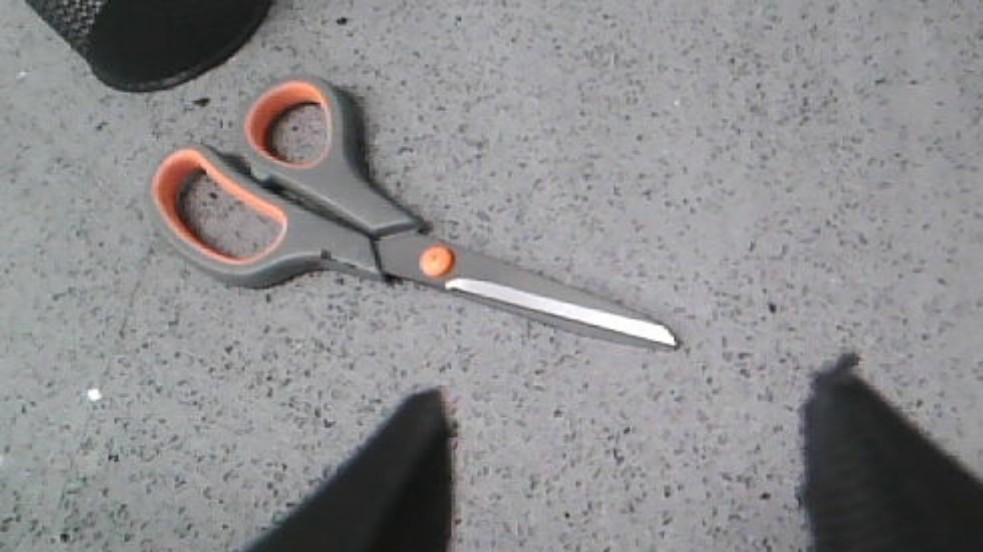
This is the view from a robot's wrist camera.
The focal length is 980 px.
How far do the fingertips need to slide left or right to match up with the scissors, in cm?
left by 9.3
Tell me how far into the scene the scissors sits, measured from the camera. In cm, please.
31.8
